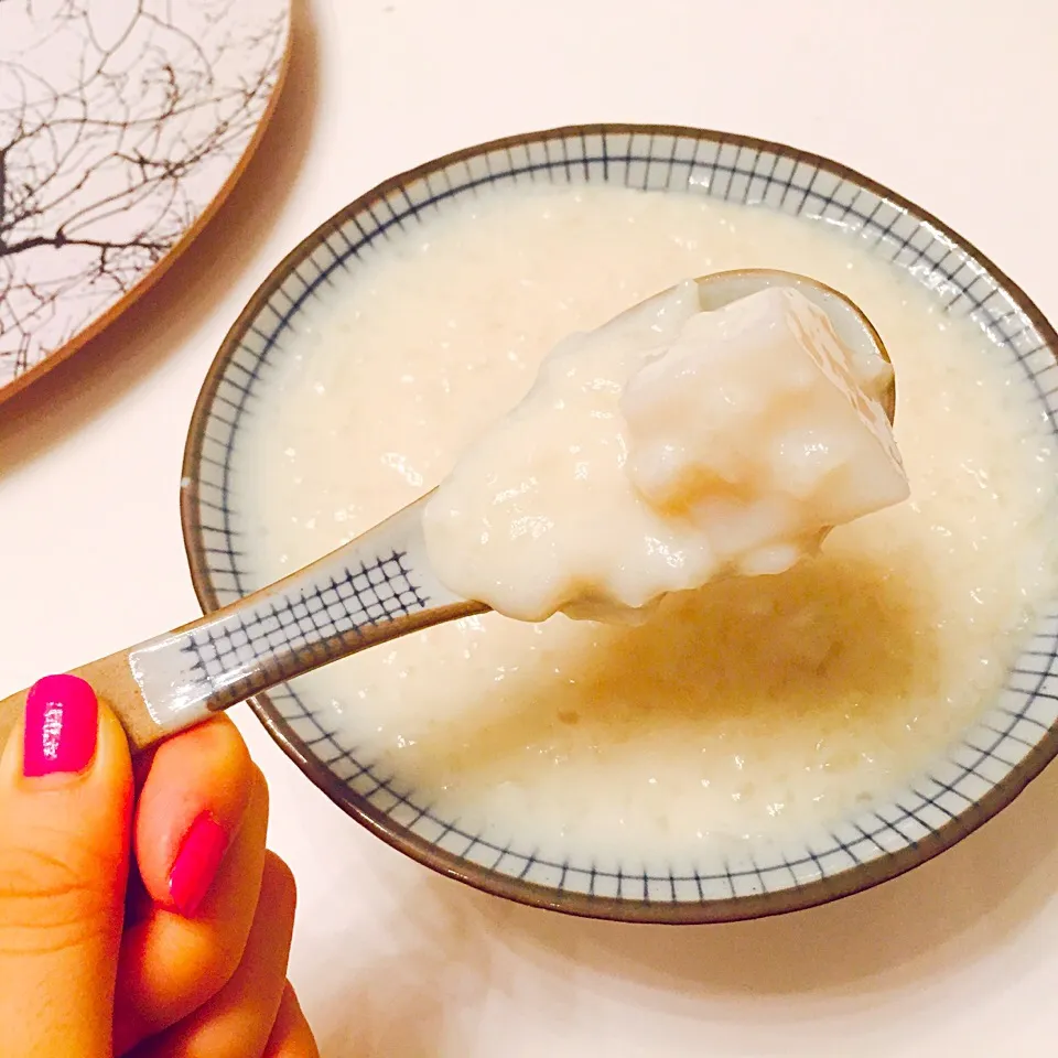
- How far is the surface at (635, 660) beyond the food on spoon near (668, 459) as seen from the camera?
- 2 inches
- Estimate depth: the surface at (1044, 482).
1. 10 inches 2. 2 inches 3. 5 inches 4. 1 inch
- 1
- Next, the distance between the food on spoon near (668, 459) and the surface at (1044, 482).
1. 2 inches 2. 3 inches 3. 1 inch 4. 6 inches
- 2
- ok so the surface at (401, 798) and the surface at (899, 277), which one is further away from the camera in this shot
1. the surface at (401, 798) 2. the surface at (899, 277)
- 2
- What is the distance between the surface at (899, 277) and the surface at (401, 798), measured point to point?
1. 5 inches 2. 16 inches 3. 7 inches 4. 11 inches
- 1
